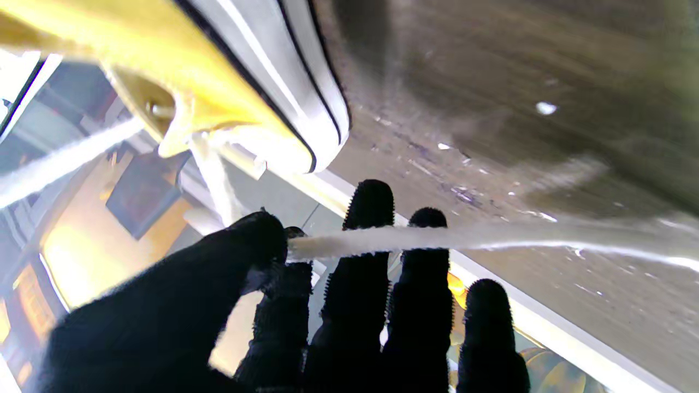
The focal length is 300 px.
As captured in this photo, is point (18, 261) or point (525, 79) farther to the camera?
point (18, 261)

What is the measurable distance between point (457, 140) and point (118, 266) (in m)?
0.722

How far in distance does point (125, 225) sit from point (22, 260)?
0.325m

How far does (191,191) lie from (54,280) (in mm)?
394

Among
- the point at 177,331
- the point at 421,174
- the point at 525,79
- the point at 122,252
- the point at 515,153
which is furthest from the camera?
the point at 122,252

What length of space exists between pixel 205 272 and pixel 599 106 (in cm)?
10.1

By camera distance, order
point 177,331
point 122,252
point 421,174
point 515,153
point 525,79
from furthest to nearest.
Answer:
point 122,252 → point 421,174 → point 515,153 → point 525,79 → point 177,331

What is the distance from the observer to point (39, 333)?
640mm

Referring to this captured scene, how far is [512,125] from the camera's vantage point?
0.325 ft

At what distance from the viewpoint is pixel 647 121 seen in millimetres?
66

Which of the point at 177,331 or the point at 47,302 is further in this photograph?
the point at 47,302

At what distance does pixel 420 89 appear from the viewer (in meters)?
0.113

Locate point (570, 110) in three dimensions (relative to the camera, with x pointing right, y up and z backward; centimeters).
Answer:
(6.1, 2.7, -7.8)

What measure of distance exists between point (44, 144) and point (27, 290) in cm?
37.6

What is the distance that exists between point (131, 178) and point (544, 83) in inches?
30.90

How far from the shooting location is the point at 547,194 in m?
0.130

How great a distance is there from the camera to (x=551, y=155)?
10.1 cm

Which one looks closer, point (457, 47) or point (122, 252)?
point (457, 47)

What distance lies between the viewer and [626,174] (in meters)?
0.087

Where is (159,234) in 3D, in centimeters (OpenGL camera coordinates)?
(-36.7, -4.6, -60.8)

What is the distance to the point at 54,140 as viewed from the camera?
0.769 m

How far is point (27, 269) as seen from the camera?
69.4 centimetres

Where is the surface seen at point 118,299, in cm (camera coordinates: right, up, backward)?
(-4.2, -1.7, -5.6)
